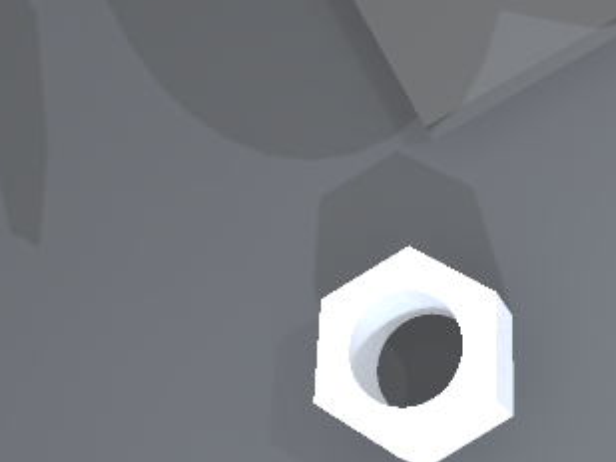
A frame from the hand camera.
(1) Please compute the straight-line distance between pixel column 160, row 180 and the nut near column 371, row 325. [millimeters]
Solution: 53 mm
(2) Can you tell how far the nut near column 371, row 325 is from the camera? [millimeters]
Solution: 146 mm
(3) Is pixel column 218, row 116 at less than 300 mm from the camera?
Solution: Yes
(4) Tell me the distance from the camera to pixel column 32, row 114. [millimeters]
Solution: 193 mm
(5) I need the actual distance from pixel column 32, row 114 to pixel column 218, row 116, not the on-screen one. [millimeters]
Solution: 39 mm
